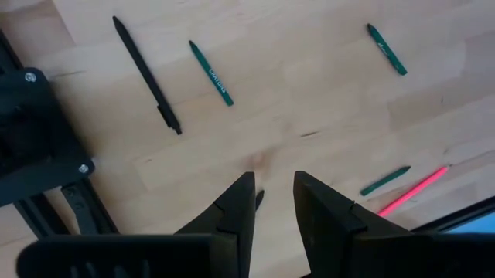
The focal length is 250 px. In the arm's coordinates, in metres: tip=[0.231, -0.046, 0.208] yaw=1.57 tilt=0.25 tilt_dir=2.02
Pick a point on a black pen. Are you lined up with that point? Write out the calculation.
Black pen: at (164, 106)
Where the gripper would land: (220, 116)
Offset right in the picture ~ -0.068 m
Offset up in the picture ~ 0.014 m
Picture right, in the arm's axes = (cos(yaw), sin(yaw)) = (cos(1.57), sin(1.57)) = (0.001, 1.000)
Picture up, in the arm's axes = (-sin(yaw), cos(yaw)) = (-1.000, 0.001)
Move = offset right * picture right + offset up * picture up = -0.068 * (0.001, 1.000) + 0.014 * (-1.000, 0.001) = (-0.014, -0.068) m
Goal = tip + move = (0.231, -0.046) + (-0.014, -0.068) = (0.217, -0.114) m
Length of the move = sqrt((-0.014)**2 + (-0.068)**2) = 0.069 m
Lined up (within 0.02 m)? 0.069 >= 0.02, so no
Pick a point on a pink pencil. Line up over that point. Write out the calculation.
Pink pencil: at (430, 180)
Where the gripper would land: (220, 116)
Offset right in the picture ~ 0.335 m
Offset up in the picture ~ -0.114 m
Picture right, in the arm's axes = (cos(yaw), sin(yaw)) = (cos(1.57), sin(1.57)) = (0.001, 1.000)
Picture up, in the arm's axes = (-sin(yaw), cos(yaw)) = (-1.000, 0.001)
Move = offset right * picture right + offset up * picture up = 0.335 * (0.001, 1.000) + (-0.114) * (-1.000, 0.001) = (0.114, 0.335) m
Goal = tip + move = (0.231, -0.046) + (0.114, 0.335) = (0.345, 0.289) m
Length of the move = sqrt(0.114**2 + 0.335**2) = 0.354 m
Lined up already (within 0.02 m)? 0.354 >= 0.02, so no
